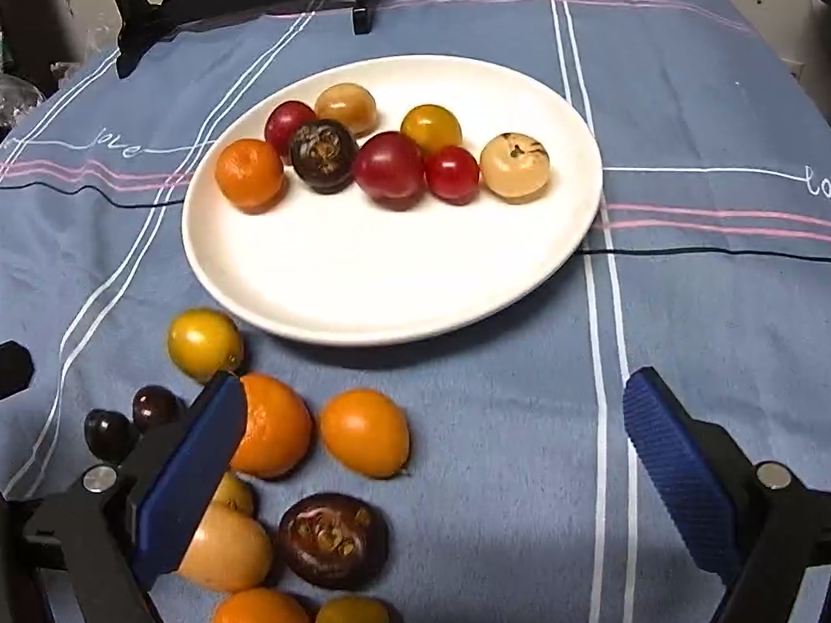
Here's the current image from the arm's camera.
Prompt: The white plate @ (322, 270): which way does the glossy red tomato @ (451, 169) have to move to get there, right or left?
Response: left

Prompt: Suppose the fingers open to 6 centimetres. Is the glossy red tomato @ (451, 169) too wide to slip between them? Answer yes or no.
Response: no

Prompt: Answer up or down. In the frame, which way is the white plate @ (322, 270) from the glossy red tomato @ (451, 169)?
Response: down

